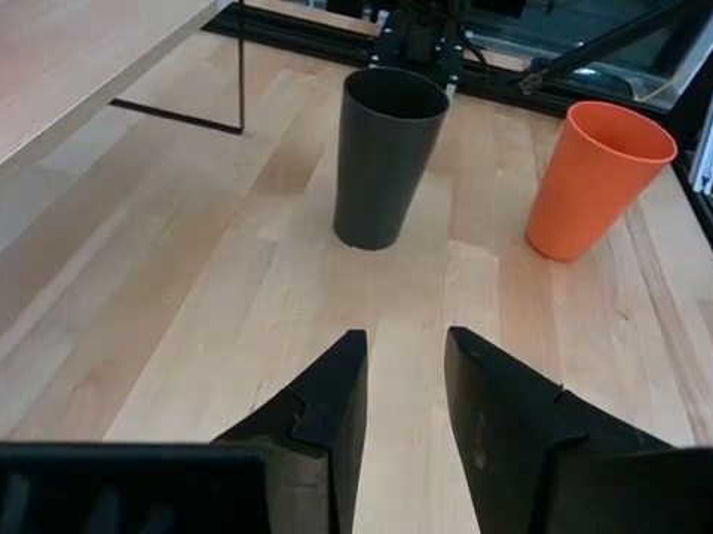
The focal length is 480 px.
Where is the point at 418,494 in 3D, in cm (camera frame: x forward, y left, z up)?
(28.2, -3.6, -13.5)

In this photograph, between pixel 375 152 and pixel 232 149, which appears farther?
pixel 232 149

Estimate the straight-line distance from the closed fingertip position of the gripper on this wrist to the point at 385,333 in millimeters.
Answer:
252

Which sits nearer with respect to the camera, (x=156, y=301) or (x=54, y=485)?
(x=54, y=485)

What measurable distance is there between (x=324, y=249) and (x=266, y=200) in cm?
7.8

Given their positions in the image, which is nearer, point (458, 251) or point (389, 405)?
point (389, 405)

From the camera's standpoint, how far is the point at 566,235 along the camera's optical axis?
16.52 inches

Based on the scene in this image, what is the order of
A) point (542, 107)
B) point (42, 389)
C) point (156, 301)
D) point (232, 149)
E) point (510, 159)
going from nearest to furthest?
1. point (42, 389)
2. point (156, 301)
3. point (232, 149)
4. point (510, 159)
5. point (542, 107)

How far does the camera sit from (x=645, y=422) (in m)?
0.342

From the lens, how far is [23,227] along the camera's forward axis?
0.371 meters

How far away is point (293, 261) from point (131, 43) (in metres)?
0.187

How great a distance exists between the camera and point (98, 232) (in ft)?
1.248

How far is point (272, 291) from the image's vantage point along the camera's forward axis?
369 mm

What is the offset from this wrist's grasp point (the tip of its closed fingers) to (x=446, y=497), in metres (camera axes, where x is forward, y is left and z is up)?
(0.174, -0.043, -0.117)

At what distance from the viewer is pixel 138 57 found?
0.915ft

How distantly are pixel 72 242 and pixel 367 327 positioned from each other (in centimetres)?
23.7

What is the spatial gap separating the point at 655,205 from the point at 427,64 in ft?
1.095

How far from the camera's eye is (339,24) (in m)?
0.719

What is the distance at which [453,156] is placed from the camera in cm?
54.7

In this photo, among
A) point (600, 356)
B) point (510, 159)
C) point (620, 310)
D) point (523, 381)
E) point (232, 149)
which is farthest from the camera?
point (510, 159)

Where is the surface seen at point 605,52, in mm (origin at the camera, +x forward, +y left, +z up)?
(604, -313, 270)

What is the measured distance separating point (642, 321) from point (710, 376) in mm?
64

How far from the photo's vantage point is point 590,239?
1.380 ft

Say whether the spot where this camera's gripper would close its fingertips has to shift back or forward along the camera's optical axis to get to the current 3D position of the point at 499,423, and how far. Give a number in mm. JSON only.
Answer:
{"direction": "back", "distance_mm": 37}

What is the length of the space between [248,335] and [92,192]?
0.661ft

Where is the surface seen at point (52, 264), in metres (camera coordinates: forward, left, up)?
(0.351, 0.224, 0.002)

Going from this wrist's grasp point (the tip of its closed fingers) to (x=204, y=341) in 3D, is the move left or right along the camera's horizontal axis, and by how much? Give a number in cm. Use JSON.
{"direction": "left", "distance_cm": 11.4}
